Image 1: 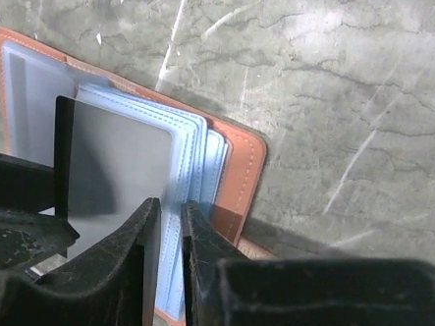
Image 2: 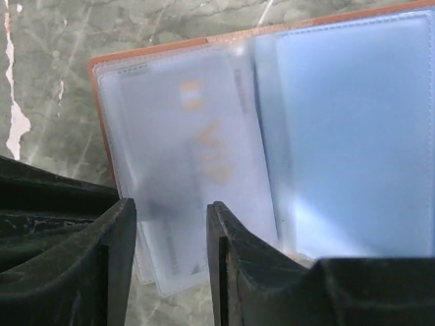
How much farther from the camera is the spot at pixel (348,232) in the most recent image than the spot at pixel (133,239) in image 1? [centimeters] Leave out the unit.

5.4

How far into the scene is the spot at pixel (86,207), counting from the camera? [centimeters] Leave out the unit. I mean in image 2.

16.3

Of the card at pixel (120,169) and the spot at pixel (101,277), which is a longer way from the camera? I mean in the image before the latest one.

card at pixel (120,169)

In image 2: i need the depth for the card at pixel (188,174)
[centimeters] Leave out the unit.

15.5

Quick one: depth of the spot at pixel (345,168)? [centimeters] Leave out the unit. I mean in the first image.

11.9

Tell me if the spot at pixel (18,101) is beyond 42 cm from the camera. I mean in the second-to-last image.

No.

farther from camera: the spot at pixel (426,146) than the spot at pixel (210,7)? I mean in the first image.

No.

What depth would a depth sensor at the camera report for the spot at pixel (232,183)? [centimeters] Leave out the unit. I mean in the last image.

16.2

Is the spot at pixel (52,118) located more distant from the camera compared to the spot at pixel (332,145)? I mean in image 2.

Yes.

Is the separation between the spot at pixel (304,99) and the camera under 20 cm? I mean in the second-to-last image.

Yes.

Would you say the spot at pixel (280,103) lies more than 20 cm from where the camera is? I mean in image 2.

No.

